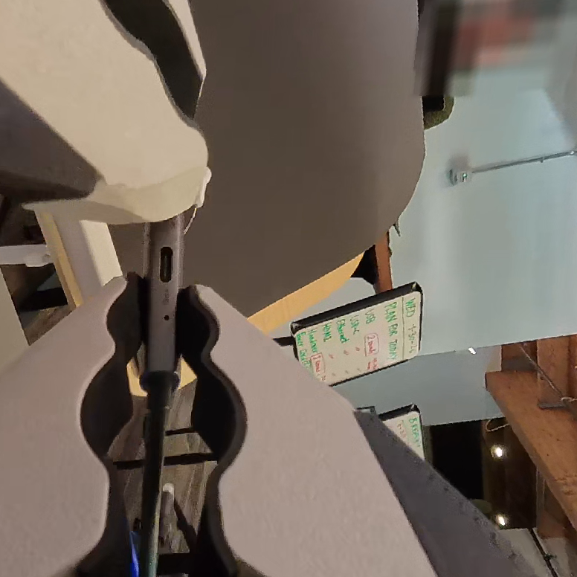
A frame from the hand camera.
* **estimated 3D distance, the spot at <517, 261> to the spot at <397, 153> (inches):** 181.6
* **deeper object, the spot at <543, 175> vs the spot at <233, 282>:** spot at <543, 175>
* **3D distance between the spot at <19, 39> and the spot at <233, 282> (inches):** 12.1
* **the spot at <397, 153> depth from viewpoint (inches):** 19.7
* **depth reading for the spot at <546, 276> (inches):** 193.2
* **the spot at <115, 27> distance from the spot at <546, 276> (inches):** 202.8
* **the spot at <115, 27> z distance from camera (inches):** 3.2
